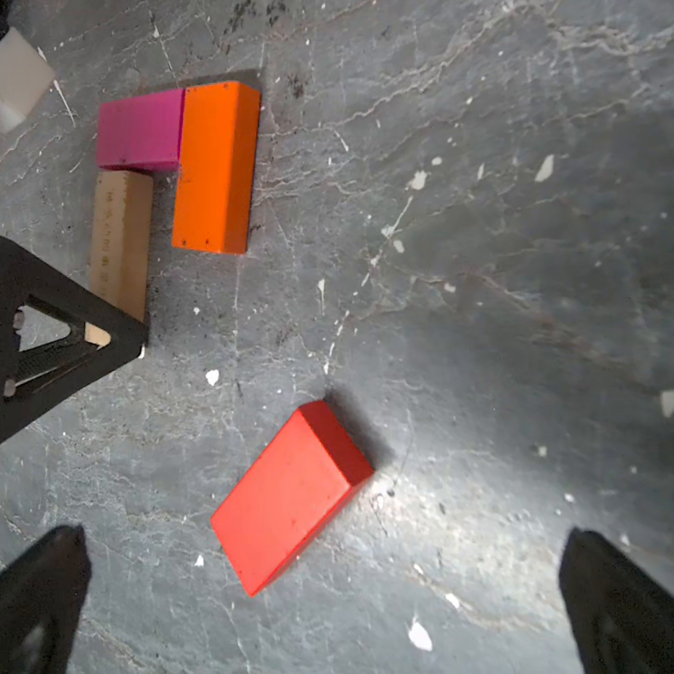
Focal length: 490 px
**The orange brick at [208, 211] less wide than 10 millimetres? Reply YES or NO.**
NO

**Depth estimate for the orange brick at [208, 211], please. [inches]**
7.3 inches

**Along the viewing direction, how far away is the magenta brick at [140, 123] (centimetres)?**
21.2 centimetres

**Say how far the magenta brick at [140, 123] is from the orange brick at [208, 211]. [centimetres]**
5.9 centimetres

